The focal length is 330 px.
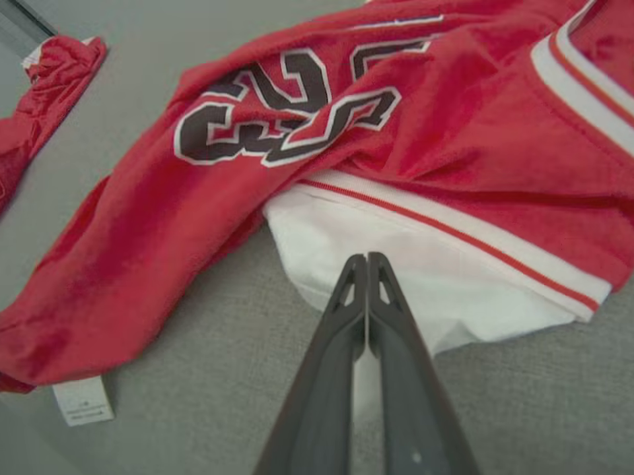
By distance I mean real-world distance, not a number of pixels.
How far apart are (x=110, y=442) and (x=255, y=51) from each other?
0.248 m

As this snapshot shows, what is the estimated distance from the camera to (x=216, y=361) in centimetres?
18.5

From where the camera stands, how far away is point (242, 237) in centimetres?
19.7

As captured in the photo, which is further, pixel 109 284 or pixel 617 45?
pixel 109 284

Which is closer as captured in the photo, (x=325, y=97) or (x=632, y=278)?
(x=632, y=278)

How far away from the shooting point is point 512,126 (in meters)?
0.121

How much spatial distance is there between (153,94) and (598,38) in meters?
0.370

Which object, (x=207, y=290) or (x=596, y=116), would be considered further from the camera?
(x=207, y=290)

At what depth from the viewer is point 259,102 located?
0.190 m

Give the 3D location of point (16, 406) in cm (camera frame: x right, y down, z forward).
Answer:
(-23.8, 13.4, 27.1)

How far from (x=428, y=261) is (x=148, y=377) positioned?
0.181 metres

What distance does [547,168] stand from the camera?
0.112m

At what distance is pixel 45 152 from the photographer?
1.347 feet

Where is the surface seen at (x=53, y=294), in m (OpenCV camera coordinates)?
(-0.154, 0.034, 0.204)

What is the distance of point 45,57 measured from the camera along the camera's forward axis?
0.490 metres

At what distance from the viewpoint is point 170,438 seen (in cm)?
18.7

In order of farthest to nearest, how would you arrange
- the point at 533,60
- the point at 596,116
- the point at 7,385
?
the point at 7,385 → the point at 533,60 → the point at 596,116

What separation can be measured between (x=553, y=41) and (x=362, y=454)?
197 millimetres

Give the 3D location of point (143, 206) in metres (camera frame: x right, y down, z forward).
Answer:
(-0.098, -0.017, 0.195)

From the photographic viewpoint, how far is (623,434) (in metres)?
0.099

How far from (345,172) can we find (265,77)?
0.079 m

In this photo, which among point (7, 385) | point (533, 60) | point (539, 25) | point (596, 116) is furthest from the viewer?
point (7, 385)
